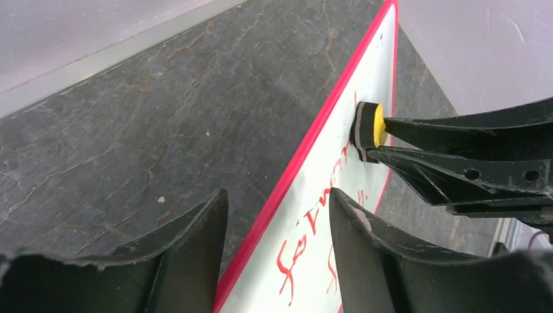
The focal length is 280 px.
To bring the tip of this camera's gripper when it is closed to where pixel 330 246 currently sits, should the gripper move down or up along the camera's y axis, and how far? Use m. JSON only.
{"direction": "down", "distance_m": 0.061}

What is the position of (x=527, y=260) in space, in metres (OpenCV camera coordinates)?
(0.029, 0.012, 0.033)

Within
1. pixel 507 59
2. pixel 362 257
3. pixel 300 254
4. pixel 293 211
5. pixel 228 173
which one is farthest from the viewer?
pixel 507 59

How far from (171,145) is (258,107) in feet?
0.440

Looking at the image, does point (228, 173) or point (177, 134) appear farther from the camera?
point (228, 173)

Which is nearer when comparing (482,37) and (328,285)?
(328,285)

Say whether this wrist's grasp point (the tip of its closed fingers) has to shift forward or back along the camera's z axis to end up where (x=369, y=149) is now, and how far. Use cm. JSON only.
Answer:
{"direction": "forward", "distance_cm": 9.6}

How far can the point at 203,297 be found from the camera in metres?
0.098

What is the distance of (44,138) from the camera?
0.901 ft

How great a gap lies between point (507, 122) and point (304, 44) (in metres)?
0.349

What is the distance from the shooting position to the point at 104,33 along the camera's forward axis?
1.022 ft

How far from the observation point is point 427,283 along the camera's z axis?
0.049m

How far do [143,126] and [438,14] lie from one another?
658 mm

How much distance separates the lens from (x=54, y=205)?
26.7cm

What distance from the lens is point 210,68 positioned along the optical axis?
15.02 inches

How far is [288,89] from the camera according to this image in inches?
17.37

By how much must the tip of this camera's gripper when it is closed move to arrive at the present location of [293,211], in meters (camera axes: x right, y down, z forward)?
(0.009, 0.013, 0.017)

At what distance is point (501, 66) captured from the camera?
0.613m

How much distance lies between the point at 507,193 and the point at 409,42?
22.54 inches

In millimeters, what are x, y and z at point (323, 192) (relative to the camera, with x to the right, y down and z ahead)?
(30, 25, 202)

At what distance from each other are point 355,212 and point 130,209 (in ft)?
0.892

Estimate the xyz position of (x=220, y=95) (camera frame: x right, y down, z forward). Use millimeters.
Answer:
(-82, -83, 380)

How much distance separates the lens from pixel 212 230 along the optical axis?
0.109m

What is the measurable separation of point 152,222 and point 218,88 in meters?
0.190

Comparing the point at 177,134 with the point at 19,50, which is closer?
the point at 19,50

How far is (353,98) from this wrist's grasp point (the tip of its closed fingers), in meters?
0.107

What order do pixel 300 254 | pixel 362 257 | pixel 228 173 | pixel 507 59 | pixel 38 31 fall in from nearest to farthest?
1. pixel 362 257
2. pixel 300 254
3. pixel 38 31
4. pixel 228 173
5. pixel 507 59
